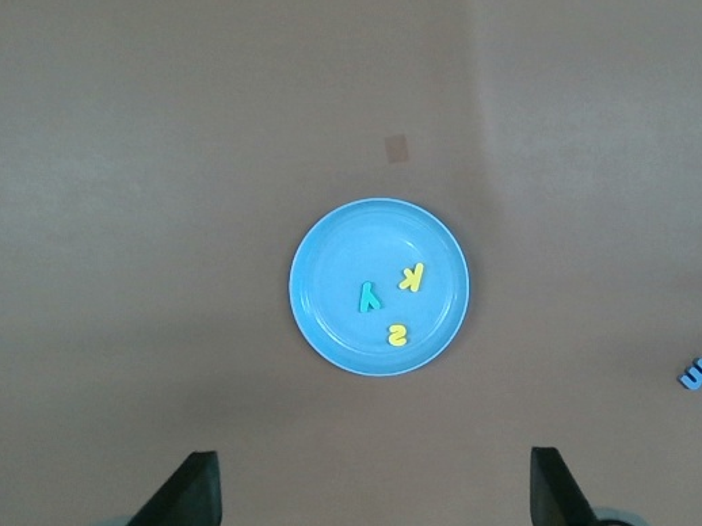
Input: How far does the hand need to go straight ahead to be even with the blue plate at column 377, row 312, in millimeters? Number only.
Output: 436
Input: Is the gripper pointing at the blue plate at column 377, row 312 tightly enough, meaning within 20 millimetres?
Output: no
